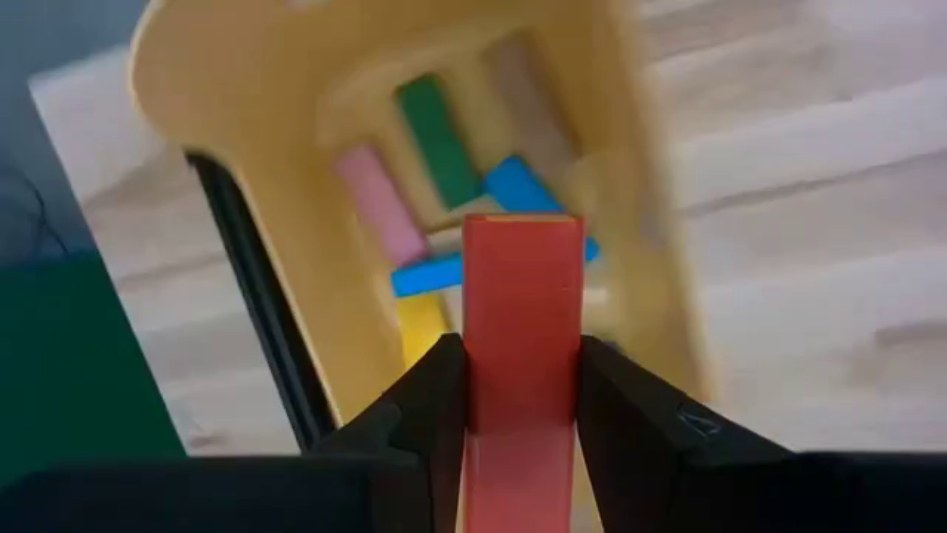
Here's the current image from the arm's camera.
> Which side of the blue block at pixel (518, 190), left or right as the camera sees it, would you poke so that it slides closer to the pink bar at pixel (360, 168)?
right
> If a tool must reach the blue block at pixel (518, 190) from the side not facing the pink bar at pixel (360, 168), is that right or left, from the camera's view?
right
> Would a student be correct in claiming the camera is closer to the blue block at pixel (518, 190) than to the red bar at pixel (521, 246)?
no
